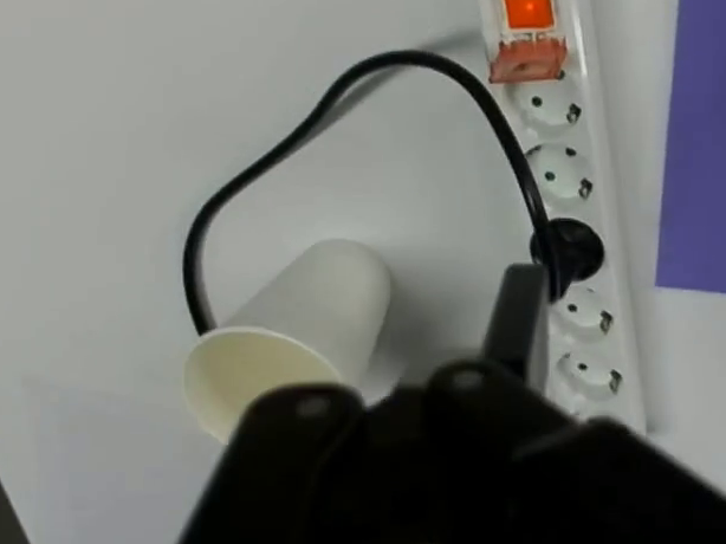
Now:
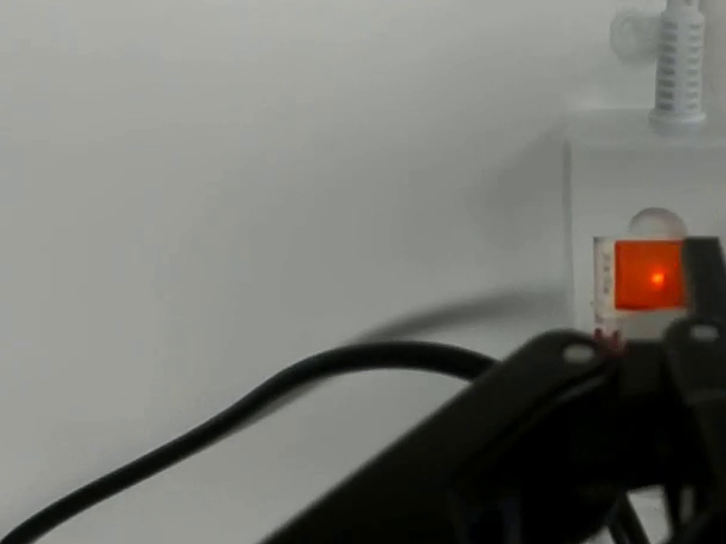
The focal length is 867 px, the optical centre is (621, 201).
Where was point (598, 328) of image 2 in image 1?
[501, 41]
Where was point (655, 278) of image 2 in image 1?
[529, 7]
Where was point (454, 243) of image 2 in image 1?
[424, 2]
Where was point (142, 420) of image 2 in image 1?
[265, 129]
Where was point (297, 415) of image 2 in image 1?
[352, 118]
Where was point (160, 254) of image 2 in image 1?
[258, 26]
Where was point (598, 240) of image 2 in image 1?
out of view
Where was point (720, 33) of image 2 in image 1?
out of view
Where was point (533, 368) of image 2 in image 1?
on the gripper
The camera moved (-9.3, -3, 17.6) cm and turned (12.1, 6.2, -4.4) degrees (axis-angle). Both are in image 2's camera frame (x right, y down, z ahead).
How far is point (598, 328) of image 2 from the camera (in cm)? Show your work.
Match in image 1: (501, 41)
Lens distortion: small
Corrected for the turn = (501, 41) rotated by (-12.1, -6.2, 4.4) degrees = (412, 212)
Parallax in x = 412 - 598 = -186 px
Pixels from centre = 412 - 621 = -209 px
Depth = (focal length * move right - pixels from centre * move ahead) / parallax = (867 * (-9.3) - (-209) * 17.6) / (-186) = (-8063.1 - (-3678.4)) / (-186) = -4384.7 / (-186) = 23.6 cm
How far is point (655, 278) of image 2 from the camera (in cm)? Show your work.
Match in image 1: (529, 7)
Lens distortion: small
Corrected for the turn = (529, 7) rotated by (-12.1, -6.2, 4.4) degrees = (444, 182)
Parallax in x = 444 - 655 = -211 px
Pixels from centre = 444 - 621 = -177 px
Depth = (focal length * move right - pixels from centre * move ahead) / parallax = (867 * (-9.3) - (-177) * 17.6) / (-211) = (-8063.1 - (-3115.2)) / (-211) = -4947.9 / (-211) = 23.4 cm
